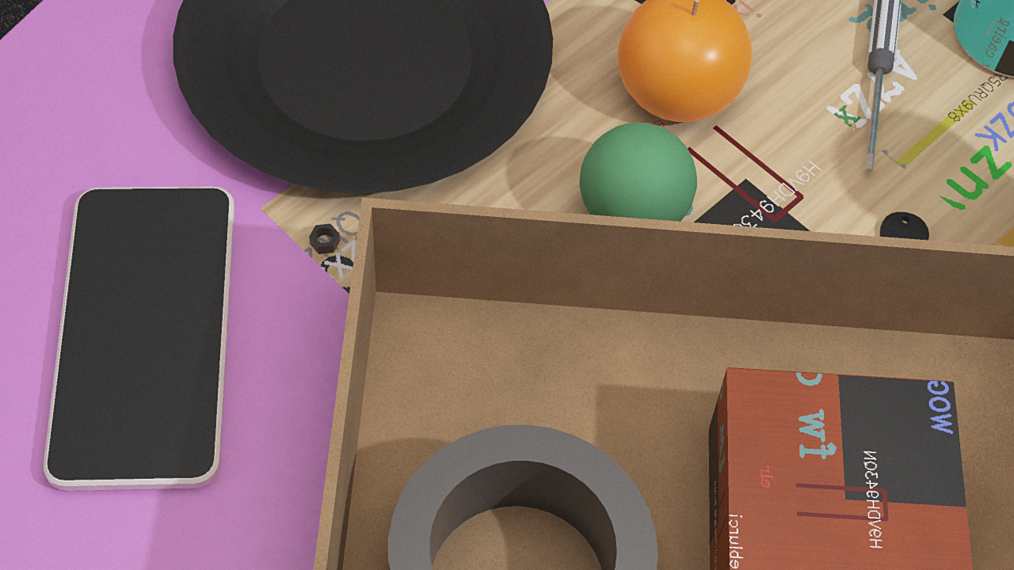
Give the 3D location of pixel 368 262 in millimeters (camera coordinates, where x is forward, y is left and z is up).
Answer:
(691, 61, 10)

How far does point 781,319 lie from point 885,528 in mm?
144

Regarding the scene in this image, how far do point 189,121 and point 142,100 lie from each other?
0.029 meters

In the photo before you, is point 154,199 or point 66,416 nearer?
point 66,416

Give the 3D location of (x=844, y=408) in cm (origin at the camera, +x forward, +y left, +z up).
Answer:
(65.7, -14.2, -5.2)

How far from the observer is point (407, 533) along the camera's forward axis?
2.075 ft

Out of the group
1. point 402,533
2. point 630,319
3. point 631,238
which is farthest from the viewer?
point 630,319

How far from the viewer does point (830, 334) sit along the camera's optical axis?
746 millimetres

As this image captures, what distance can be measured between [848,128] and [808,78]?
3.7 centimetres

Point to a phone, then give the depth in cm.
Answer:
[142,340], 72.2 cm

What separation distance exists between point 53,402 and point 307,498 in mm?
123

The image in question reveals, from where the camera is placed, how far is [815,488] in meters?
0.638

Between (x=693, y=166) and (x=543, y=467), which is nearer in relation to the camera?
(x=543, y=467)

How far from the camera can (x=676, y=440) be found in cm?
71.3

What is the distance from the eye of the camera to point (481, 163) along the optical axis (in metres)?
0.792

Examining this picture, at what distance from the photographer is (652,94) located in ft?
2.548

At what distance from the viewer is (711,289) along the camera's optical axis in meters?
0.727

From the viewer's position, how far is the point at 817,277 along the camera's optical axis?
0.712m
